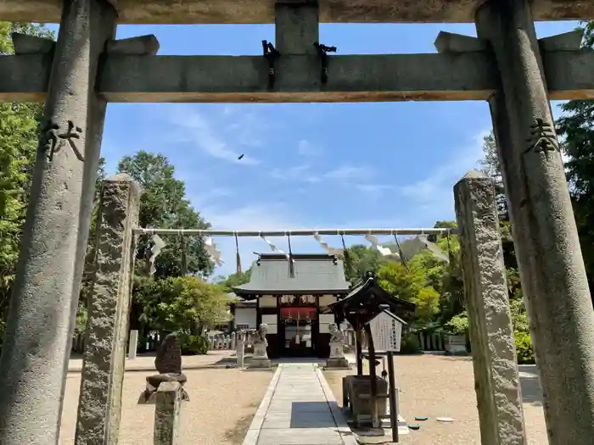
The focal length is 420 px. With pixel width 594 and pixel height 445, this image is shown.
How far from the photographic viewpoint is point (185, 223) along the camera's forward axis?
39062mm

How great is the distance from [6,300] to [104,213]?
16584 mm

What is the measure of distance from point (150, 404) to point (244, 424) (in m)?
3.62

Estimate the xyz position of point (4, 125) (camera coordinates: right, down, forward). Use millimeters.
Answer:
(-8572, -2862, 12250)

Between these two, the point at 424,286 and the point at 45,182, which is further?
the point at 424,286

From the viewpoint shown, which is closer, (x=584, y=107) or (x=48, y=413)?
(x=48, y=413)

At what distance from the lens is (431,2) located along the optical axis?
396 cm

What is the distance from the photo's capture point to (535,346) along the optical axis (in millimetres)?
3277

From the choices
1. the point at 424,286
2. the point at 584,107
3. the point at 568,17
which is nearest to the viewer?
the point at 568,17

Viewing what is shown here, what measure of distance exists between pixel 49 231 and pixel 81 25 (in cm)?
186

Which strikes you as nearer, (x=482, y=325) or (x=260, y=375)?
(x=482, y=325)

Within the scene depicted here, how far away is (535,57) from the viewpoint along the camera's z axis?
3607mm

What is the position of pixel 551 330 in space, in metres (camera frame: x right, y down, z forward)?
(1.88, 0.80, 3.09)

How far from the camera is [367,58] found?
3.80m

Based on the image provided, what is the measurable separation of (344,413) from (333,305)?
7.48 ft

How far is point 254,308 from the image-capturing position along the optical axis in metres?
25.0

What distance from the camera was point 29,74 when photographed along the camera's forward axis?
3678 millimetres

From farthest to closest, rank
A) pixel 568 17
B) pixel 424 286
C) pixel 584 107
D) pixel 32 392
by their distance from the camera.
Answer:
pixel 424 286
pixel 584 107
pixel 568 17
pixel 32 392

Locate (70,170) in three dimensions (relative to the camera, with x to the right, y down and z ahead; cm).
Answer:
(-178, -41, 329)

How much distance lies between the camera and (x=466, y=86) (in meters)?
3.75

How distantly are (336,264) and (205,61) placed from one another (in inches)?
889

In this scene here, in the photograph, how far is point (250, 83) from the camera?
3732 millimetres

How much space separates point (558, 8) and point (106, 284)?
4.94 meters
